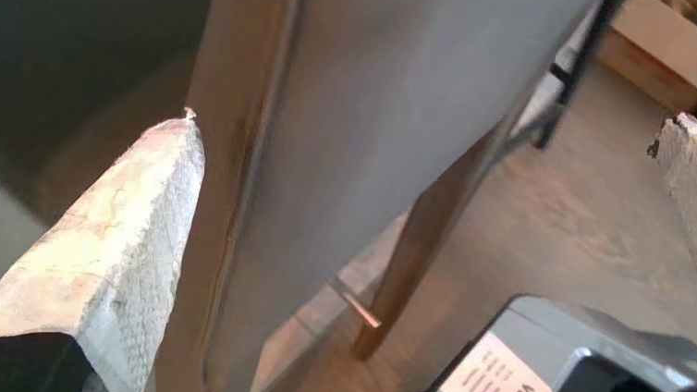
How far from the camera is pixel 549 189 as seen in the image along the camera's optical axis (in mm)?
1247

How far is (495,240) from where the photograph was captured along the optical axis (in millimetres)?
1110

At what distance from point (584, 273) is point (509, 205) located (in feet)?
0.625

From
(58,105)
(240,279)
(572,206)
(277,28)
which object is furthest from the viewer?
(572,206)

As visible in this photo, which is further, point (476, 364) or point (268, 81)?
point (476, 364)

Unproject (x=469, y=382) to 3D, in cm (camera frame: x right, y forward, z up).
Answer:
(12.6, 62.0, -19.2)

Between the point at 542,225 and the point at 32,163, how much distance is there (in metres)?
1.040

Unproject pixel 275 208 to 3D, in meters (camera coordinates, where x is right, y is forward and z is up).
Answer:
(-0.023, 0.191, -0.004)

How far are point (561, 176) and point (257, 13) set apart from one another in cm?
125.0

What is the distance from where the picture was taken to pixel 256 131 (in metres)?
0.155

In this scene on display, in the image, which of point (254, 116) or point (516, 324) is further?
point (516, 324)

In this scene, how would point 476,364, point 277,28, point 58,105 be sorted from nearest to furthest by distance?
point 277,28, point 58,105, point 476,364

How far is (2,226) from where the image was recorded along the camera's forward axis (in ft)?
2.788

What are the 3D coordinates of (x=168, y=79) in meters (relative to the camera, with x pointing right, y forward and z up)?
(-0.099, 0.331, 0.065)

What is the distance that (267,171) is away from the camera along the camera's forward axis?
0.170m

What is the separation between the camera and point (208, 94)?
0.162 m

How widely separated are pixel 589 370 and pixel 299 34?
0.642m

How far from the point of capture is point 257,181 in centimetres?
17.0

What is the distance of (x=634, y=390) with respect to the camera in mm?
663

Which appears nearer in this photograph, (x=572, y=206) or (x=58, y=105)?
(x=58, y=105)

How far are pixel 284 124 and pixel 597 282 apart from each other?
109.5 centimetres

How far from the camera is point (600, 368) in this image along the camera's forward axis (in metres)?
0.669

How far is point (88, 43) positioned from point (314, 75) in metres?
0.234
